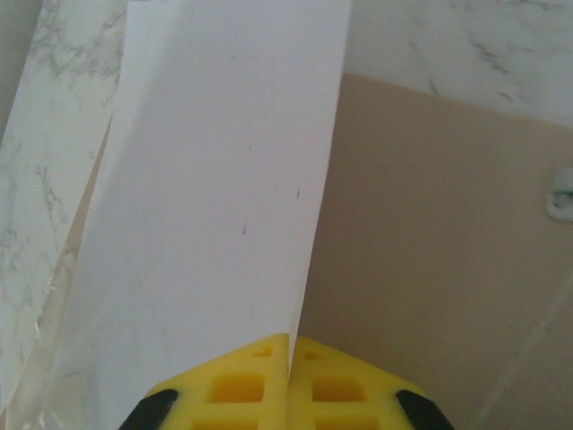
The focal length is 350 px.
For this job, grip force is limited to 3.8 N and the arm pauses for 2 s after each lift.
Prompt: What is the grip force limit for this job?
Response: 3.8 N

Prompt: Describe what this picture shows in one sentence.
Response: Two yellow gripper fingers are at the edge of a white sheet above a flat tan-brown folder-like item on a white surface with grey veins.

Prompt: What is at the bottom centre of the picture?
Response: It is a pair of yellow gripper fingers with openings in them.

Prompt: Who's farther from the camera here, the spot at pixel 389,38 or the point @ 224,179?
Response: The point @ 224,179.

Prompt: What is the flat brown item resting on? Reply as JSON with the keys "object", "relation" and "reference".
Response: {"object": "flat brown item", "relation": "on", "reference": "white marble-patterned surface"}

